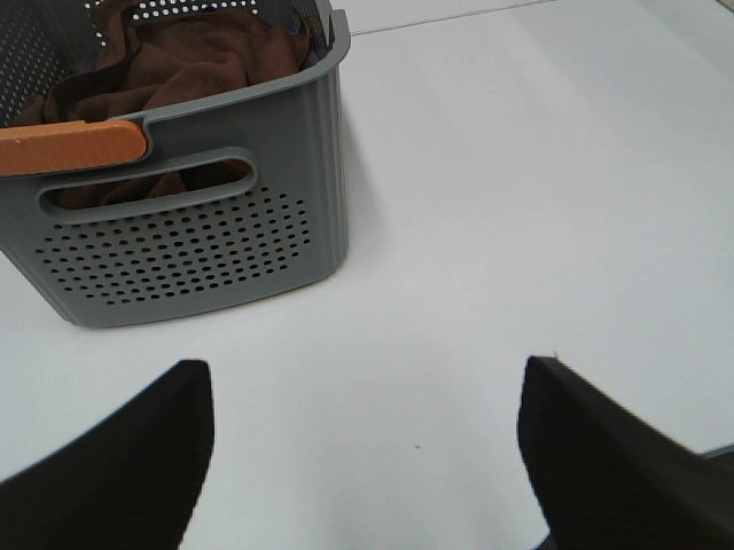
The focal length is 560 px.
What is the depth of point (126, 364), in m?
0.419
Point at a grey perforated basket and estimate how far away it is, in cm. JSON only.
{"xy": [260, 235], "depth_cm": 38.7}
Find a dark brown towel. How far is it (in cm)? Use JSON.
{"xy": [146, 56], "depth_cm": 46.9}
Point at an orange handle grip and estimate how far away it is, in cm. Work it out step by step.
Pixel: (64, 146)
Edge pixels: (70, 123), (74, 169)
Span in the image = √((74 − 70)² + (169 − 123)²) = 46 px
True span ≈ 2.4 cm
Depth = focal length × true span / span in the image = 560 × 2.4 / 46 = 29.2 cm
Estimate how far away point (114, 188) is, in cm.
35.3
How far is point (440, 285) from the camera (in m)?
0.453
